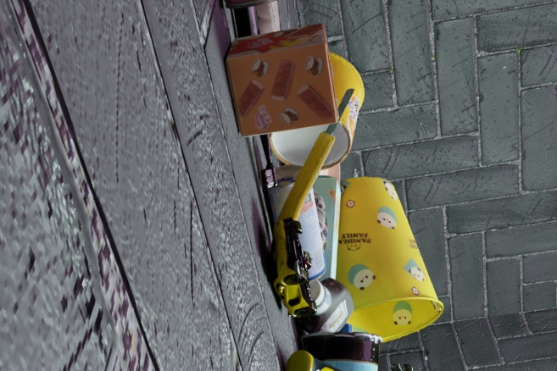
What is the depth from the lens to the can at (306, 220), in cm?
91.0
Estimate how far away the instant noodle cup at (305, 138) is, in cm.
104.0
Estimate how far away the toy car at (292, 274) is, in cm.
82.2
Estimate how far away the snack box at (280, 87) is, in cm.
75.1
